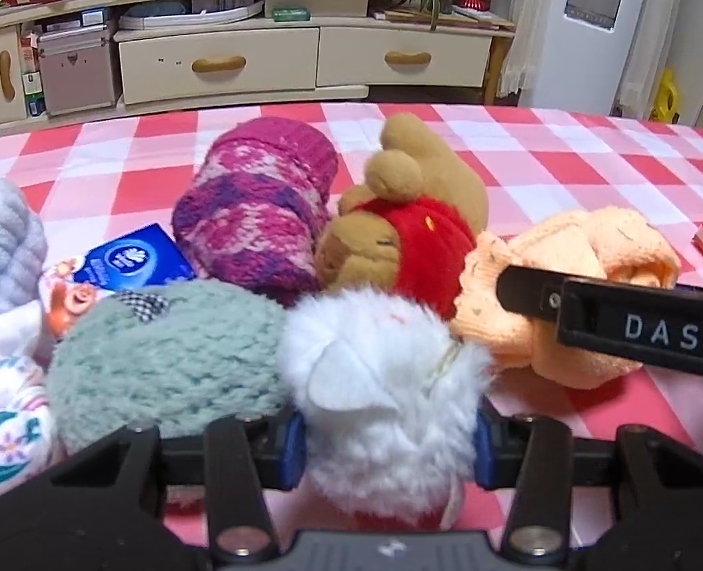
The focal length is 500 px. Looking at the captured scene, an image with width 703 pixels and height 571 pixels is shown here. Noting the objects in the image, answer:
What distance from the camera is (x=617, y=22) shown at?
114.2cm

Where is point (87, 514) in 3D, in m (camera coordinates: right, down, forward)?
(-0.041, 0.035, 0.063)

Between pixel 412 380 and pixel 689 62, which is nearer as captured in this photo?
pixel 412 380

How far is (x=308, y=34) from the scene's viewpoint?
45.76 inches

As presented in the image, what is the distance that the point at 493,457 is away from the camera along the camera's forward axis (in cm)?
10.0

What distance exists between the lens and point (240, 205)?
19.9 centimetres

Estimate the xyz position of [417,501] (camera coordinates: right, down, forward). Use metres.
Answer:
(0.016, 0.053, 0.115)

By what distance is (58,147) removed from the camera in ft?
1.104

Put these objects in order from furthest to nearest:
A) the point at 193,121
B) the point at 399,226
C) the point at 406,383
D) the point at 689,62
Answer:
the point at 689,62
the point at 193,121
the point at 399,226
the point at 406,383

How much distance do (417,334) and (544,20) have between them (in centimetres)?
144.4

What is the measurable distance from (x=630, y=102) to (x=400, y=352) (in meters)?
1.581

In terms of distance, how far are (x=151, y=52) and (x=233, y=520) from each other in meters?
1.273

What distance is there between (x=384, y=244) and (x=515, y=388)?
9.0 cm

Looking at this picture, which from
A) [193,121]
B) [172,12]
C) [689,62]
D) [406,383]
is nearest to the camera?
[406,383]

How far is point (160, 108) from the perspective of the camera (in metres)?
1.181

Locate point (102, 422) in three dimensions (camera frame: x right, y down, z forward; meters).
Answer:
(-0.075, 0.041, 0.133)

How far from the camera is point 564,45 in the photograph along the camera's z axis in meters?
1.240

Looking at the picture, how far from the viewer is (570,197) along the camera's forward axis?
13.16 inches

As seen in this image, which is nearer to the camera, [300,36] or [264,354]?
[264,354]

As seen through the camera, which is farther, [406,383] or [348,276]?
[348,276]

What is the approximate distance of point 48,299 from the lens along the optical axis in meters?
0.188

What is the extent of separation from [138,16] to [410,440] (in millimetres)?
1310

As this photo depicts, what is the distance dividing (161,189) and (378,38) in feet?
3.646
